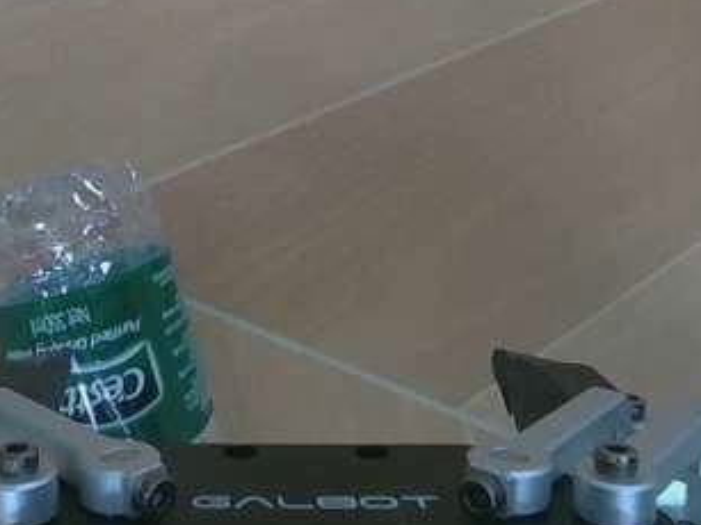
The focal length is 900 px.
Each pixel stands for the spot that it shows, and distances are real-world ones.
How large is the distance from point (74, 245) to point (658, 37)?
353mm

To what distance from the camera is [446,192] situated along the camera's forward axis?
1.301 ft

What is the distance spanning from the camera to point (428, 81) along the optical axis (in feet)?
1.288

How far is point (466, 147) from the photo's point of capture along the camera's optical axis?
404mm

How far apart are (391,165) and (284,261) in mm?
66

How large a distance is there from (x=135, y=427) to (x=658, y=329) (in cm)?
30.6

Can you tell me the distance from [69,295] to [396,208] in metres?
0.172

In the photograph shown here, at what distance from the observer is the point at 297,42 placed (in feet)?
1.164

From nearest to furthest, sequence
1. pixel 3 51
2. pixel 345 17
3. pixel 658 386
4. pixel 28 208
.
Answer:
1. pixel 28 208
2. pixel 3 51
3. pixel 345 17
4. pixel 658 386

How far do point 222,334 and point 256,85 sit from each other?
0.318 ft

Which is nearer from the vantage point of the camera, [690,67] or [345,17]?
[345,17]

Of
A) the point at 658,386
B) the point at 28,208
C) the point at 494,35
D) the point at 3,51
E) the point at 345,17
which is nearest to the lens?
the point at 28,208

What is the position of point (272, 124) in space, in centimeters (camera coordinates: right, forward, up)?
(-3.1, 34.8, 5.4)

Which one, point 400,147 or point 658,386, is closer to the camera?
point 400,147

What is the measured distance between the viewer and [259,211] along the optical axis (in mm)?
343

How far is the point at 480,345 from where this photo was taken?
1.330 ft

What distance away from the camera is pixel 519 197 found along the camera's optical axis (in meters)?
0.421

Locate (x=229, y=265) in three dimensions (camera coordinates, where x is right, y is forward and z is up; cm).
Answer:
(-4.6, 33.6, -0.1)

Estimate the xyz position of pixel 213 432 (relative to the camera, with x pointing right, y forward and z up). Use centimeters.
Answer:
(-5.0, 32.9, -6.1)

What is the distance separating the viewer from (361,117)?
37.2 cm

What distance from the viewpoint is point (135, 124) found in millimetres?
315

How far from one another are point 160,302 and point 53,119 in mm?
86
